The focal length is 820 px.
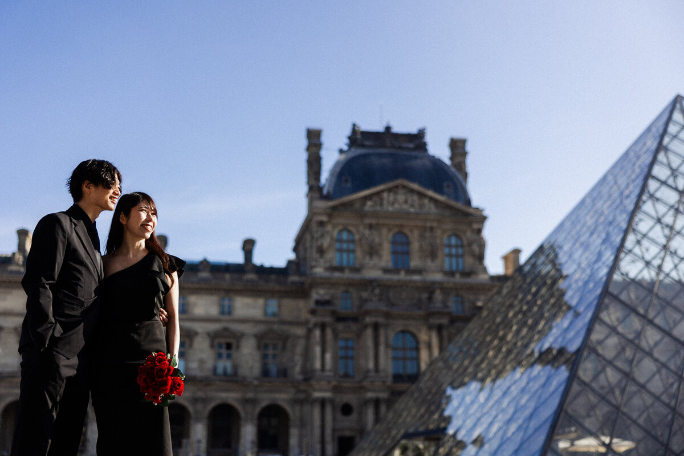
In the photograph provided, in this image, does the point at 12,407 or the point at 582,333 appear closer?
the point at 582,333

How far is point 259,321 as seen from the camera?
139 feet

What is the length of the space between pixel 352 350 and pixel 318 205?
7688 mm

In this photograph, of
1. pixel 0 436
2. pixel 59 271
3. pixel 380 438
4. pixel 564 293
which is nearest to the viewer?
pixel 59 271

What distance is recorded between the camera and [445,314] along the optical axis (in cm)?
4153

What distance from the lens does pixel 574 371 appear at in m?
13.4

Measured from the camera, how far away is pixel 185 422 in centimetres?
4109

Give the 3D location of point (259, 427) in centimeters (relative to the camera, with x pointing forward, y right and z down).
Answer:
(4166, -420, 1019)

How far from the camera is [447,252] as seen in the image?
43.7 m

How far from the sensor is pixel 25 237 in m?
43.7

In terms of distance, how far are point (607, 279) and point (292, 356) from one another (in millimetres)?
28668

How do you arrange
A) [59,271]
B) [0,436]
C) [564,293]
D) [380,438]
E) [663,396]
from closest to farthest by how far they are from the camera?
[59,271] → [663,396] → [564,293] → [380,438] → [0,436]

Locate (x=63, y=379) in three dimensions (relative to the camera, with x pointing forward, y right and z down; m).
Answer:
(3.88, -1.32, 0.72)

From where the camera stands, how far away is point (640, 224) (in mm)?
16375

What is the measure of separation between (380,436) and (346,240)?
18.0 metres

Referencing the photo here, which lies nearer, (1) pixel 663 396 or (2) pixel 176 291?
(2) pixel 176 291

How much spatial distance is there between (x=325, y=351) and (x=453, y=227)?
31.9 ft

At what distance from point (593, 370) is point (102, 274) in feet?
35.6

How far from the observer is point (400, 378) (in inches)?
1615

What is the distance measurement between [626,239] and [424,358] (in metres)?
26.2

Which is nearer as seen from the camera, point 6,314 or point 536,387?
point 536,387

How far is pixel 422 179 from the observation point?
45.8m

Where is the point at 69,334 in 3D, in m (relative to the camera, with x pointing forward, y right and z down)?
(3.88, -1.29, 0.51)
